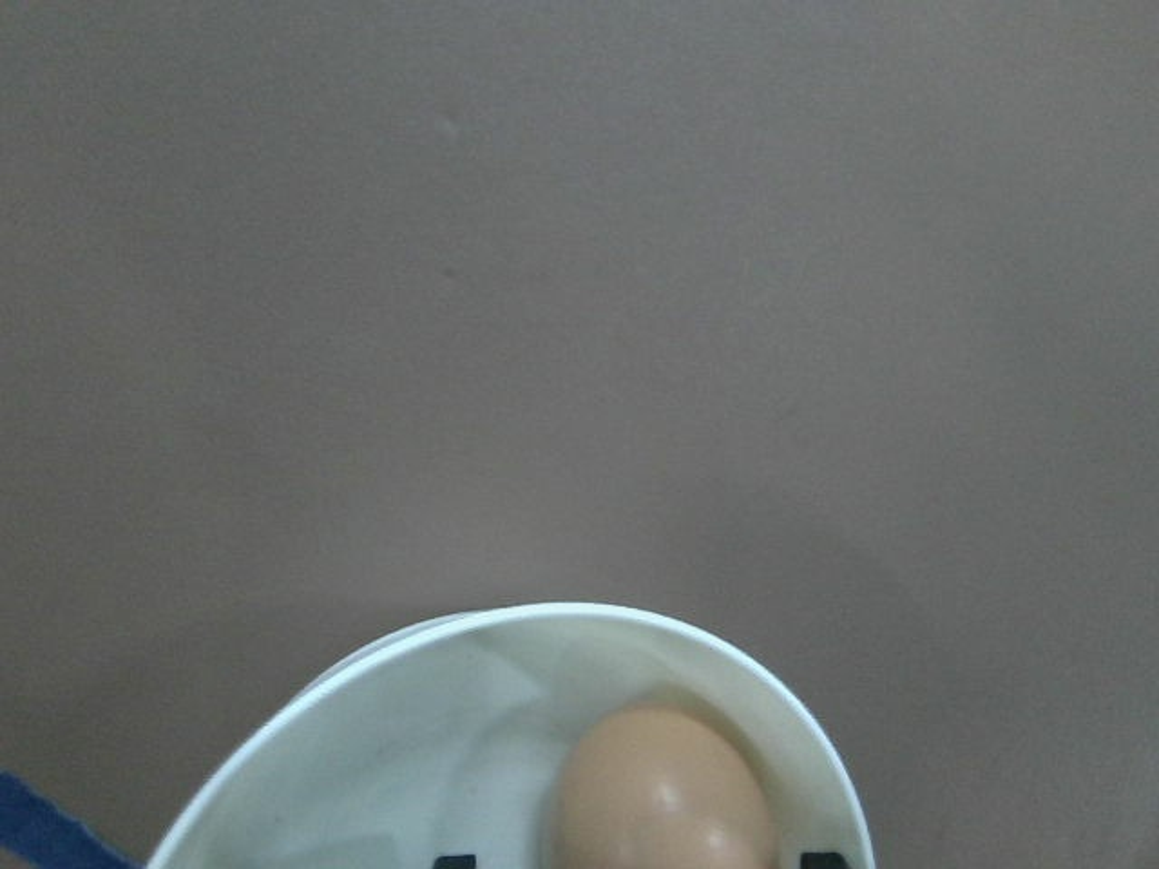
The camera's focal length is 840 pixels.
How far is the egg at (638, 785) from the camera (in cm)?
16.1
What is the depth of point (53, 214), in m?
0.143
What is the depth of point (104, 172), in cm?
14.5
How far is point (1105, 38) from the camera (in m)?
0.219
